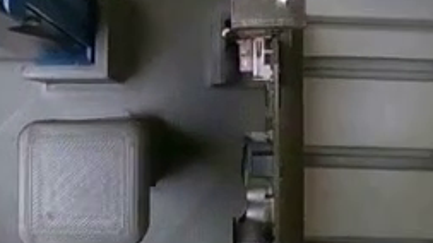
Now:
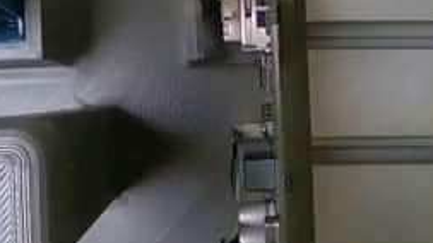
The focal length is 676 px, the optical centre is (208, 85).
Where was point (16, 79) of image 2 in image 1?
[79, 92]
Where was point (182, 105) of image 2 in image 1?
[205, 116]
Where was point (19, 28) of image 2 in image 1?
[88, 54]
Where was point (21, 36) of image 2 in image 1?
[90, 61]
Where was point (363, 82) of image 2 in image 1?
[346, 104]
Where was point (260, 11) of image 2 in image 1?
[267, 53]
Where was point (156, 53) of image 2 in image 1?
[186, 76]
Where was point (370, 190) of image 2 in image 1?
[348, 188]
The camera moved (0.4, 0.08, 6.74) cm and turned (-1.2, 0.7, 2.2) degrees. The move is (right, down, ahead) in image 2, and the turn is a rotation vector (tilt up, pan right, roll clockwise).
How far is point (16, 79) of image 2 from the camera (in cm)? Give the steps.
Match in image 1: (79, 92)
Lens distortion: small
Corrected for the turn = (79, 92) rotated by (1.2, -0.7, -2.2) degrees = (71, 83)
Parallax in x = 71 - 16 = 55 px
Pixels from centre = 71 - 208 = -137 px
Depth = (focal length * move right - pixels from centre * move ahead) / parallax = (676 * 0.4 - (-137) * 6.74) / 55 = (270.4 - (-923.38)) / 55 = 1193.78 / 55 = 21.7 cm
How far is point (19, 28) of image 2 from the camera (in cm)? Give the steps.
Match in image 1: (88, 54)
Lens distortion: small
Corrected for the turn = (88, 54) rotated by (1.2, -0.7, -2.2) degrees = (78, 45)
Parallax in x = 78 - 19 = 59 px
Pixels from centre = 78 - 208 = -130 px
Depth = (focal length * move right - pixels from centre * move ahead) / parallax = (676 * 0.4 - (-130) * 6.74) / 59 = (270.4 - (-876.2)) / 59 = 1146.6 / 59 = 19.4 cm
